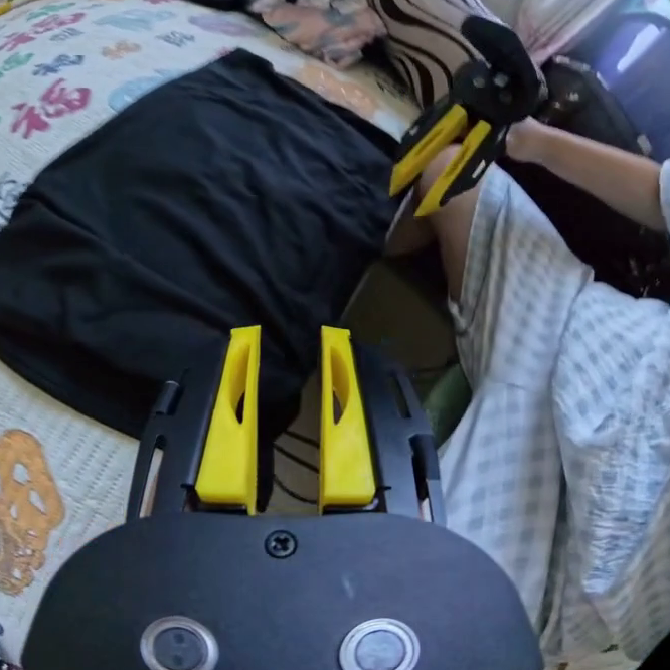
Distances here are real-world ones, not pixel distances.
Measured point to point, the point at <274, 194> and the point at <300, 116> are fifteen centimetres apart.
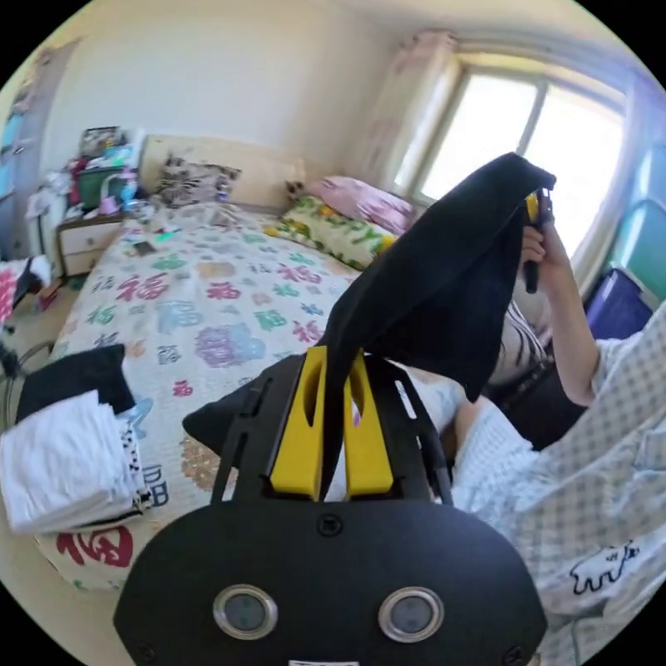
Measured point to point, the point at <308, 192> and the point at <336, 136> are seventy centimetres apart.
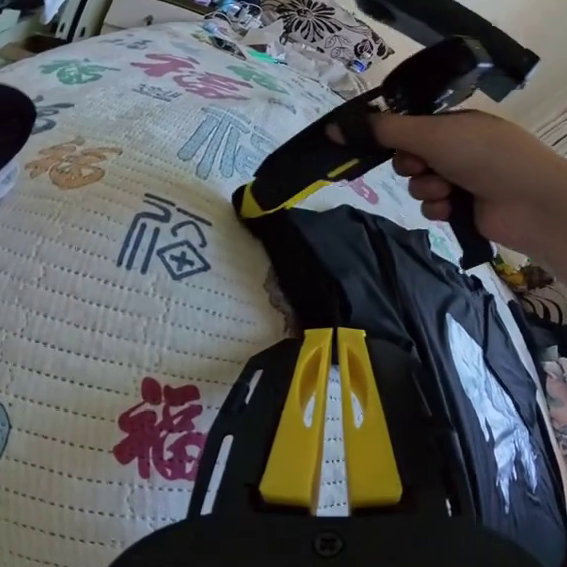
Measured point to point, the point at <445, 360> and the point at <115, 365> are twenty-nine centimetres apart.
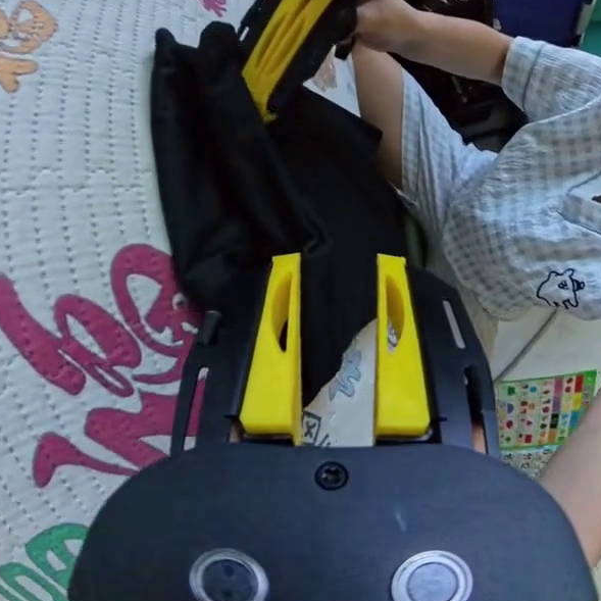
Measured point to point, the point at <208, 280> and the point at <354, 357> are nineteen centimetres apart.
